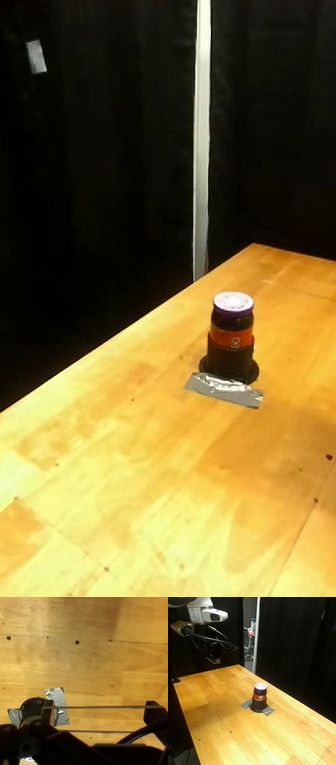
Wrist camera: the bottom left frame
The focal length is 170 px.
Input: Would you say the black flanged holder at [32, 707] sits under 70cm away from the camera?
Output: Yes.
Input: Would you say the spot at pixel [60, 701] sits under 110cm away from the camera?
Output: Yes.
Input: Would you say the spot at pixel [116, 683] sits under 80cm away from the camera?
Output: Yes.
Input: Would you say the spot at pixel [90, 657] sits under 74cm away from the camera?
Output: Yes.
Input: Would you say the spot at pixel [5, 631] sits under 60cm away from the camera?
Output: Yes.
Input: Would you say the spot at pixel [126, 694] sits under 100cm away from the camera?
Output: Yes.
